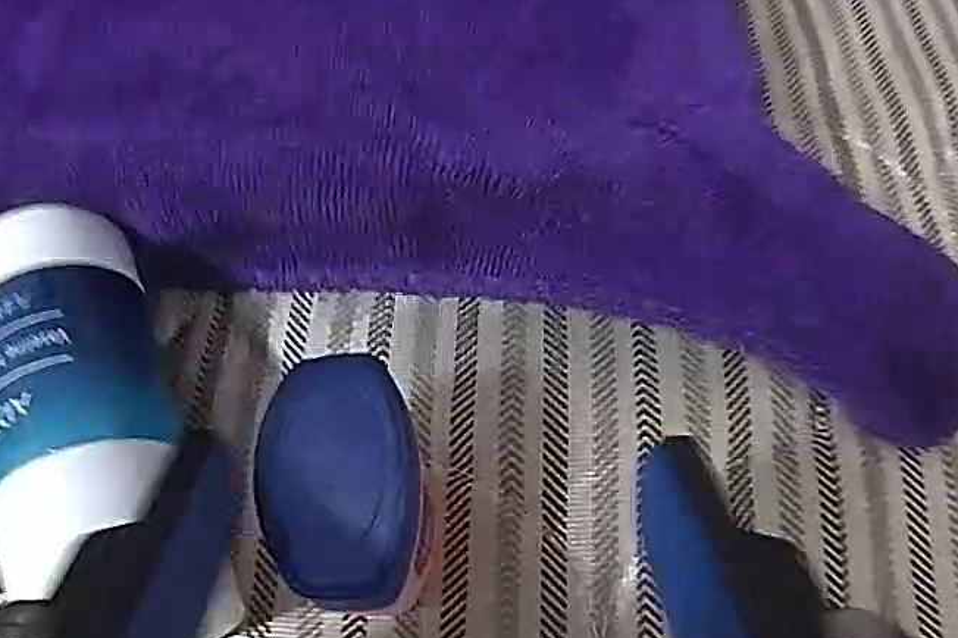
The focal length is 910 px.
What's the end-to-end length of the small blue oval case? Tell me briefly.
That's around 1.4 inches.
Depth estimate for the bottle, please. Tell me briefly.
That's 5.0 inches.
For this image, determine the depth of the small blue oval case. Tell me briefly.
It's roughly 4.6 inches from the lens.
